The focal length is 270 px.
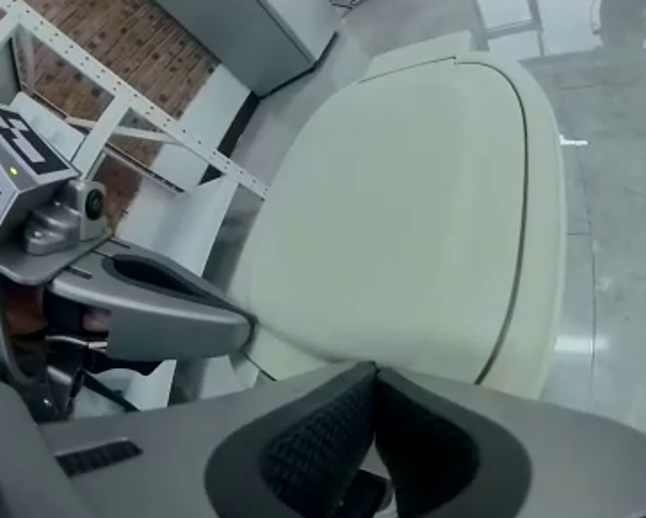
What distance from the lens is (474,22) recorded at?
665 millimetres

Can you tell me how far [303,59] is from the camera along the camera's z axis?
1198 millimetres

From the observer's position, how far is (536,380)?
82 millimetres

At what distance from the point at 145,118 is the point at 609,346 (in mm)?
1154

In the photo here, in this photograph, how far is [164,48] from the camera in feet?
3.771

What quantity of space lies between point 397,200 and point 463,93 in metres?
0.077

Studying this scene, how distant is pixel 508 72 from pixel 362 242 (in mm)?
134

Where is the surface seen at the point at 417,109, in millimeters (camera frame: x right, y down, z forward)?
(52, -87, 135)

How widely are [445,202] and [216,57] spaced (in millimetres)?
1865

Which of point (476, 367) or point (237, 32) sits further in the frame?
point (237, 32)

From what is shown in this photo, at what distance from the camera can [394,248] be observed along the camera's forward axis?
0.405 ft

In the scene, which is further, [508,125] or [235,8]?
[235,8]

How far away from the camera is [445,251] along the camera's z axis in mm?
109

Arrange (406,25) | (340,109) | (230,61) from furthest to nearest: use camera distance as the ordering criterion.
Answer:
1. (230,61)
2. (406,25)
3. (340,109)

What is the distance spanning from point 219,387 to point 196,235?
19.04 inches

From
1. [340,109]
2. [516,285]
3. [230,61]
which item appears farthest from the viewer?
[230,61]

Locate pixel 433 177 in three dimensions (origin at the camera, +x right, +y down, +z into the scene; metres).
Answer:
(0.053, -0.040, 0.120)

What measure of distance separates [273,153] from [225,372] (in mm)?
879

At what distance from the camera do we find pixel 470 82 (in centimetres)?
12.1

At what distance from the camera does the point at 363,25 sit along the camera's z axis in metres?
1.177

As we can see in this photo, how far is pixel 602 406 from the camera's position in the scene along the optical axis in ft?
0.801

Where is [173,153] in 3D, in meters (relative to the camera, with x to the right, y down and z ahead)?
(-0.791, -0.522, 1.298)

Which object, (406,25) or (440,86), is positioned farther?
(406,25)
